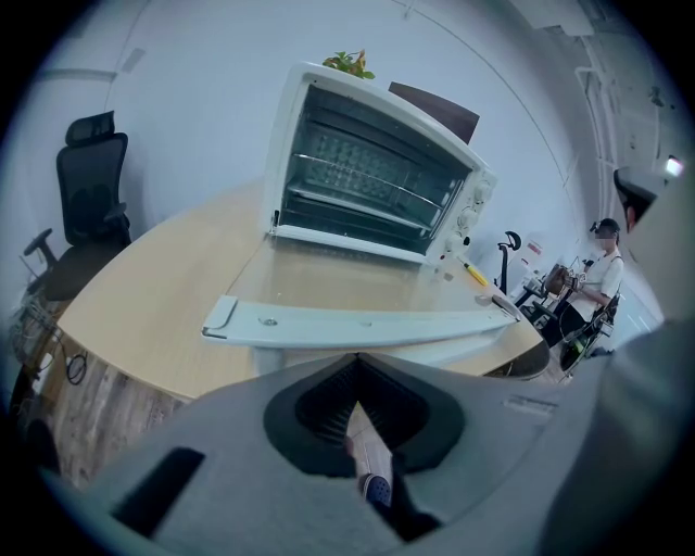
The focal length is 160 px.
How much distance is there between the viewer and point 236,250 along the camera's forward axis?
21.9 cm

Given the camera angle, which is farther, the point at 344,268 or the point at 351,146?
the point at 351,146

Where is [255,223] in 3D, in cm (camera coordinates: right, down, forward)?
(-20.1, -10.9, 30.4)

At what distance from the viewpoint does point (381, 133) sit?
0.240m

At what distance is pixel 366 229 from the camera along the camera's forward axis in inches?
13.78

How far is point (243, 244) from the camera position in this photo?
0.771 ft

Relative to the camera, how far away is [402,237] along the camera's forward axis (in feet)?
1.280

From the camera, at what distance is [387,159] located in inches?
15.88

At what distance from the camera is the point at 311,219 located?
29.6 centimetres

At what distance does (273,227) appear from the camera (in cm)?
23.8

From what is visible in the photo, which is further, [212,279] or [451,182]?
[451,182]

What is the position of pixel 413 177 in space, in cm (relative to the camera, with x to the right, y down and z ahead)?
(17.7, -28.6, 42.0)

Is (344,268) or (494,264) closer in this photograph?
(344,268)

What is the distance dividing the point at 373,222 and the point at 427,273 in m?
0.179

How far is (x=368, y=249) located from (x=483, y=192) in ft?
0.881

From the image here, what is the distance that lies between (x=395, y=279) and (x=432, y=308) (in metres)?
0.086

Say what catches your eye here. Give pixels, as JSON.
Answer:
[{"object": "handle", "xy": [358, 325]}, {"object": "person", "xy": [602, 273]}]

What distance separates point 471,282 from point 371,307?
417 mm
